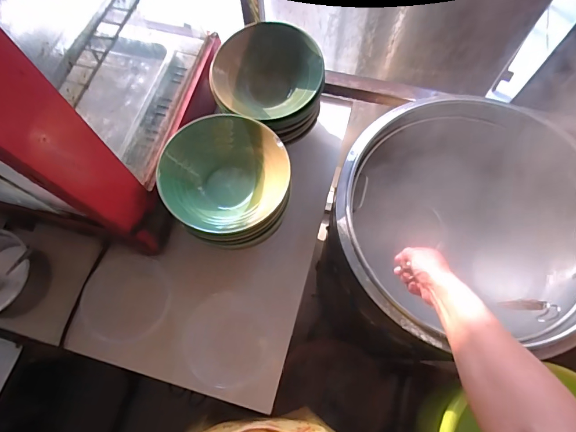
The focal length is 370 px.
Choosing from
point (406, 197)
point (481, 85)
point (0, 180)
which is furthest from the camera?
point (481, 85)

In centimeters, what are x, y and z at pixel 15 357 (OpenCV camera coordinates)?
(-48.9, 25.4, 66.6)

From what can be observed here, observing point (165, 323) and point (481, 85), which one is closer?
point (165, 323)

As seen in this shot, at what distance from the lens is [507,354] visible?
0.398 metres

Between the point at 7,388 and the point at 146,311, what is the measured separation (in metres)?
0.290

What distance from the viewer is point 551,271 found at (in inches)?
28.82

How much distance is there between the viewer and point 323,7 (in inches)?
37.39

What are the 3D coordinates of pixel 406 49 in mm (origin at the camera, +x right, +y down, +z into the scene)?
(313, -439, 977)

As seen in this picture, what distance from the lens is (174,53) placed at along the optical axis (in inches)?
27.45

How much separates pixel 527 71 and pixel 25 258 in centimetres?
205.8

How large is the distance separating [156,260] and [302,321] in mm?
683

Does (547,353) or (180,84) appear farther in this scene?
(180,84)

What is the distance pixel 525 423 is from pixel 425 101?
562 mm

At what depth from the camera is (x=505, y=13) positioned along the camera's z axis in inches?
36.34

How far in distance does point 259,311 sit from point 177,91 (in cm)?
42.4

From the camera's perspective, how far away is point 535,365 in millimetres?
384

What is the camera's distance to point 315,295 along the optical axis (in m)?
1.250

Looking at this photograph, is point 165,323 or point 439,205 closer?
point 165,323

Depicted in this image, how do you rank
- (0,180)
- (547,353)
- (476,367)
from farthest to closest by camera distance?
(547,353) → (0,180) → (476,367)

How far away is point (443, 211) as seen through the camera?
759 mm

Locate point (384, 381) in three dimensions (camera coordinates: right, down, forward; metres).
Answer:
(0.305, 0.521, 1.167)

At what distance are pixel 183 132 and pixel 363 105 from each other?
2.550 ft

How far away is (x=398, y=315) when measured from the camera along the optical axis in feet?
1.941
